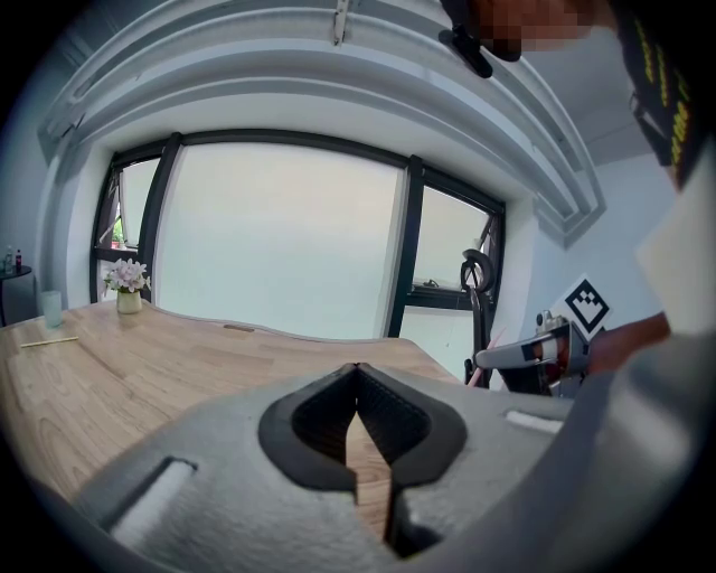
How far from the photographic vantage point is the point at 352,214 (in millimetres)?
966

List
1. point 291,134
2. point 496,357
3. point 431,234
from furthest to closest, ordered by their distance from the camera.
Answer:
point 431,234 → point 291,134 → point 496,357

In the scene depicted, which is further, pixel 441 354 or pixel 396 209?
pixel 441 354

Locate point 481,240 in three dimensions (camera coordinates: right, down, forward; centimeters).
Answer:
(107.9, -37.5, 124.8)

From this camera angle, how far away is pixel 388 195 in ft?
3.280

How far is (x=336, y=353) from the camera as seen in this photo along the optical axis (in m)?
0.513

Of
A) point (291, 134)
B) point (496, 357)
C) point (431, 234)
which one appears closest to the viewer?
point (496, 357)

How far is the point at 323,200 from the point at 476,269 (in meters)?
0.857

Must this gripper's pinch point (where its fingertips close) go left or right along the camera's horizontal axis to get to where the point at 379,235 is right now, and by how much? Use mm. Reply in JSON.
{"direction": "right", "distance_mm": 131}

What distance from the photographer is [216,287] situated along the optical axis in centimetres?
83.6

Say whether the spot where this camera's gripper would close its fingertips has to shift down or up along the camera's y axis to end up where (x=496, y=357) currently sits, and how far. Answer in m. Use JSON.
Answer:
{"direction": "down", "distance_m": 0.039}

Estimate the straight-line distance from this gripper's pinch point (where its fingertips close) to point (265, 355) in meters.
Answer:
0.430

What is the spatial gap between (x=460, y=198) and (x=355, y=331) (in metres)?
1.228

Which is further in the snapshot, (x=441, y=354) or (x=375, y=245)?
(x=441, y=354)

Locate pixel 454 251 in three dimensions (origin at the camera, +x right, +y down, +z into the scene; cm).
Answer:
(74.5, -24.4, 117.3)

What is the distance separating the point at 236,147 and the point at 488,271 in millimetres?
1502

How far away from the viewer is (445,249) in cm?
114.7

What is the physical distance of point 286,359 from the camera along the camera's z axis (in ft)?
1.377

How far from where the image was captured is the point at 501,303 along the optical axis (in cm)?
110.9

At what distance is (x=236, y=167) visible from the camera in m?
0.787

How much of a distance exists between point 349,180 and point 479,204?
1.015 metres

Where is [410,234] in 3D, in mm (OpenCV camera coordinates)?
(308, -286, 942)

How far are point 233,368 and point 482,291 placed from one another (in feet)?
2.448

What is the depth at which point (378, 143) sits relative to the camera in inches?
33.52

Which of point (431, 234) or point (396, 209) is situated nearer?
point (396, 209)

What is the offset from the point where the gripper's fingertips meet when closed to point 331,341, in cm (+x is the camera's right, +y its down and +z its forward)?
(-10.1, 16.1, 48.2)

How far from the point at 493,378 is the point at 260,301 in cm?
183.5
